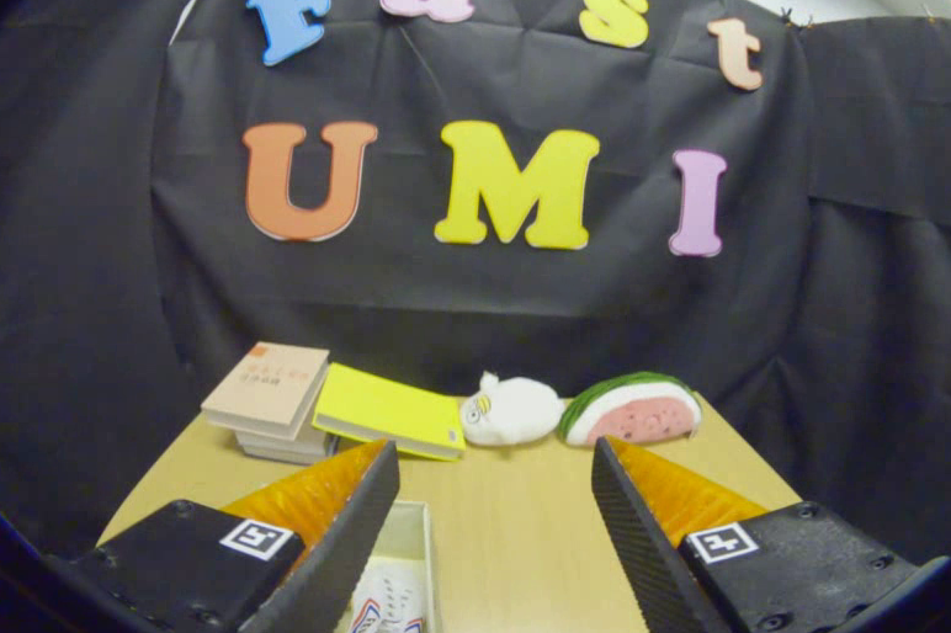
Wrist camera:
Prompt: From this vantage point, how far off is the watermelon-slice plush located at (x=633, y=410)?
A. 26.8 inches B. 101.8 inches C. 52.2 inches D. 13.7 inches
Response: A.

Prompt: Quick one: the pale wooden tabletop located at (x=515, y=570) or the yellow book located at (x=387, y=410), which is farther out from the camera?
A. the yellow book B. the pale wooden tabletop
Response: A.

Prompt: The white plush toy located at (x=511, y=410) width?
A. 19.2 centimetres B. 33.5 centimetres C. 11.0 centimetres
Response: A.

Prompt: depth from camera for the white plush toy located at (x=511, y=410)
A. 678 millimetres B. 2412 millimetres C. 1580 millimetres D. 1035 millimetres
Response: A.

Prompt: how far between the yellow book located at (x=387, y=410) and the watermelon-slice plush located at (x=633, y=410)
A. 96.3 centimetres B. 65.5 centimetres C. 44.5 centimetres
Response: C.

